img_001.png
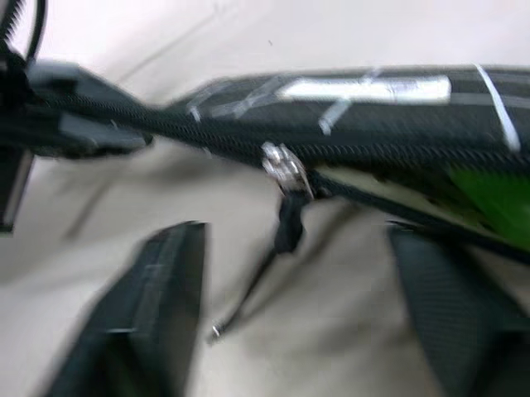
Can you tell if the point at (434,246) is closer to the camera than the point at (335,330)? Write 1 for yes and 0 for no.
1
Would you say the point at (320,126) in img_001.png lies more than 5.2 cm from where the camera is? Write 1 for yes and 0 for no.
1
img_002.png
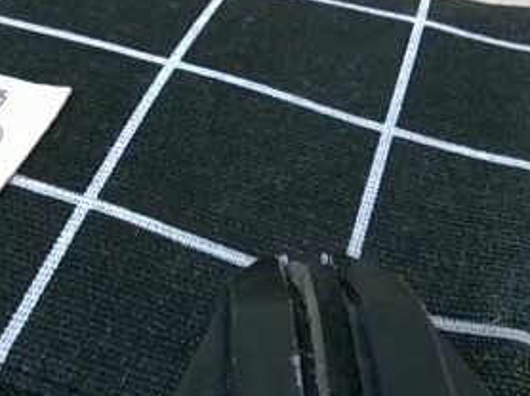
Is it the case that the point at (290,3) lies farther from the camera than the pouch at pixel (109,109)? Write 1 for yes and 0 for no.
1
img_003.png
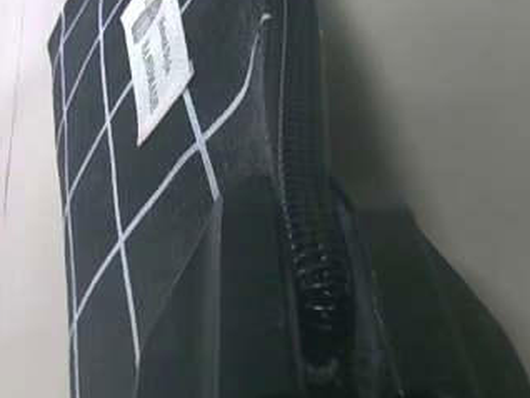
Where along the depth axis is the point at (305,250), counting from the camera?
roughly 7.7 cm
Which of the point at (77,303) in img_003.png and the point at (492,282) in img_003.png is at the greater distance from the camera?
the point at (77,303) in img_003.png
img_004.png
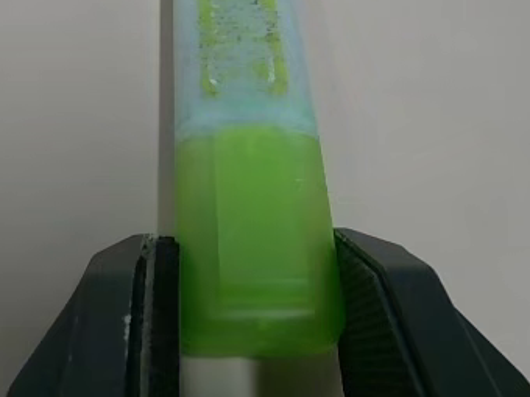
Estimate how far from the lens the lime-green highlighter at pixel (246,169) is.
roughly 9.3 cm
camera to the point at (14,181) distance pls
roughly 10.7 cm
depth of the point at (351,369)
roughly 8.3 cm
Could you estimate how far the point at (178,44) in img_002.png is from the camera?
roughly 14.6 cm
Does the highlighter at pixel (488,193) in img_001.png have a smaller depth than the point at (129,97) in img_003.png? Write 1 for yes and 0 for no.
1
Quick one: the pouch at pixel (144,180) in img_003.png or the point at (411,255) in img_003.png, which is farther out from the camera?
the pouch at pixel (144,180) in img_003.png
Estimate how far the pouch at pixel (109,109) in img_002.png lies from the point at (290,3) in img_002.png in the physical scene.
roughly 5.2 cm
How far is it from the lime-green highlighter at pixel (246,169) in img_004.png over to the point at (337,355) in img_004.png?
roughly 3.2 cm
